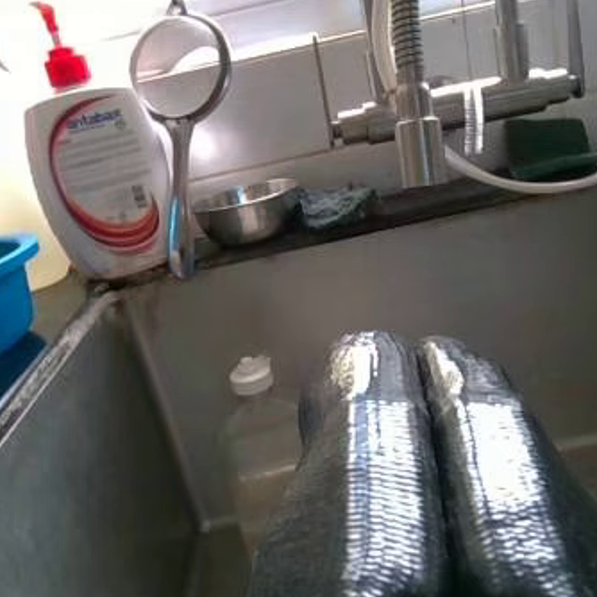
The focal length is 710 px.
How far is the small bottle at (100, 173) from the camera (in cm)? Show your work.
Actual size ≈ 19.4 cm
Edges: (44, 3), (134, 273)
Apparent size = √((134 - 44)² + (273 - 3)²) = 285 px
Depth = focal length · actual size / apparent size = 710 · 19.4 / 285 = 48.3 cm
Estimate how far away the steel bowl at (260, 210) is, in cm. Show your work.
Actual size ≈ 7.4 cm
Edges: (203, 226), (298, 201)
Apparent size = √((298 - 203)² + (226 - 201)²) = 98 px
Depth = focal length · actual size / apparent size = 710 · 7.4 / 98 = 53.6 cm
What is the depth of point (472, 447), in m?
0.067
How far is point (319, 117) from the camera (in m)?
0.552
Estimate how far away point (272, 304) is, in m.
0.550
